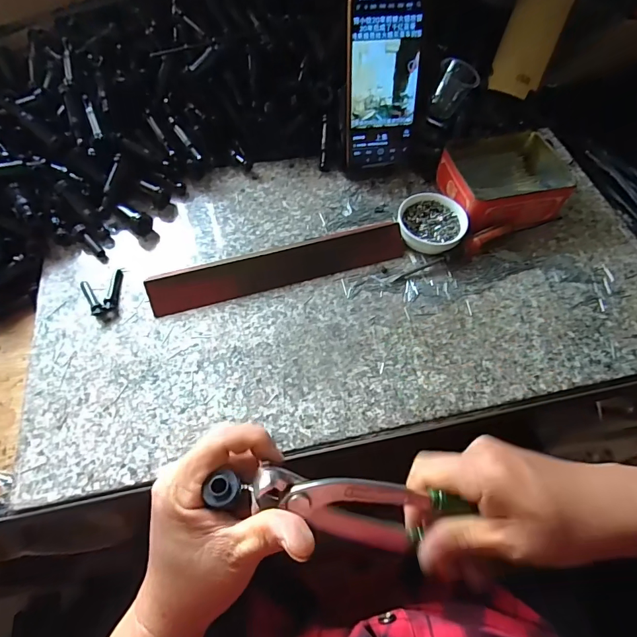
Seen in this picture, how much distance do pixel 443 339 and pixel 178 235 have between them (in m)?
0.309

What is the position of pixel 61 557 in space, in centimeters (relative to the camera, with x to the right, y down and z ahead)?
(-41.1, 38.1, 66.2)

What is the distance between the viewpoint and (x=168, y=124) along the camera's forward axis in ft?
1.597

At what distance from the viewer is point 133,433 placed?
0.343 metres

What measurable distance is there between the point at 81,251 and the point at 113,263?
0.127 ft

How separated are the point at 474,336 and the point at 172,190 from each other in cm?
36.8

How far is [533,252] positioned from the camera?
0.458 meters

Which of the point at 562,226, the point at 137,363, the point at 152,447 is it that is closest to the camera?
the point at 152,447

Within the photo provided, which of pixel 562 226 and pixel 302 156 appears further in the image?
pixel 302 156

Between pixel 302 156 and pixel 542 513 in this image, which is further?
pixel 302 156

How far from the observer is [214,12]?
0.496m

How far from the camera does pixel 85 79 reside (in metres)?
0.470

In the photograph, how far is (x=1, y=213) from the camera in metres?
0.419

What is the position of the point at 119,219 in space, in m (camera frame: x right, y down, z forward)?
(-0.221, -0.111, 0.461)

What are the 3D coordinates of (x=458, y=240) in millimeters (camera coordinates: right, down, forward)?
(145, -81, 430)

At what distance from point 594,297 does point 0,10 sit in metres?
0.917

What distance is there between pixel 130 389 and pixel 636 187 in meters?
0.626

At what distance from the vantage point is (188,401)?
1.173ft

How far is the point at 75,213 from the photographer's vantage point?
1.423 ft

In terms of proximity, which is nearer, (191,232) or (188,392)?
(188,392)

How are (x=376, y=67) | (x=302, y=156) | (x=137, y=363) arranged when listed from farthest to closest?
(x=302, y=156) → (x=376, y=67) → (x=137, y=363)

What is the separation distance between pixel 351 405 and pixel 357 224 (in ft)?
0.701

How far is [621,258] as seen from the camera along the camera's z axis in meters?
0.458
